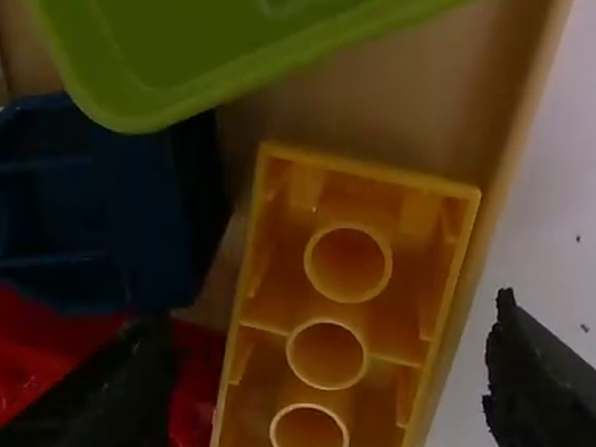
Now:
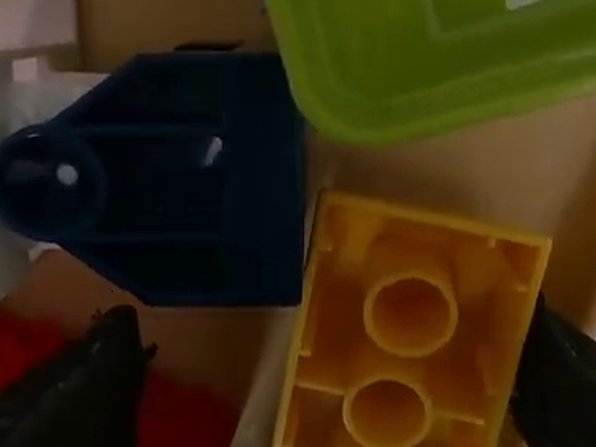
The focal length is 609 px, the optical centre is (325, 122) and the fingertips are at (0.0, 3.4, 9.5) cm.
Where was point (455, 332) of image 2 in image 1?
[390, 279]
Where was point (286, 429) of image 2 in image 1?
[233, 363]
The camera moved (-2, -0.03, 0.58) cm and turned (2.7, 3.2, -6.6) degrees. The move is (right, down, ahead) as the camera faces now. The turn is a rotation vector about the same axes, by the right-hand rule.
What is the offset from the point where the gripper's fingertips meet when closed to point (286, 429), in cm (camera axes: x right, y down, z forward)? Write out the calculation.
In image 1: (233, 363)
Lens distortion: small
Corrected for the turn = (233, 363) rotated by (-2.7, -3.2, 6.6) degrees = (166, 385)
Parallax in x = 166 − 286 = -120 px
Pixels from centre = 166 − 325 = -159 px
Depth = (focal length × move right − pixels from centre × move ahead) ÷ parallax = (609 × (-2) − (-159) × 0.58) ÷ (-120) = (-1218 − (-92.22)) ÷ (-120) = -1125.78 ÷ (-120) = 9.4 cm
Right of the camera = (x − centre x) × depth ÷ focal length = (286 − 325) × 9.4 ÷ 609 = -0.6 cm
Down from the camera = (y − centre y) × depth ÷ focal length = (429 − 122) × 9.4 ÷ 609 = 4.7 cm
From the fingertips = (right, down, depth) − fingertips = (-0.6, 4.7, 9.4) − (0.0, 3.4, 9.5) = (-0.6, 1.3, -0.1) cm
Between the fingers? maybe
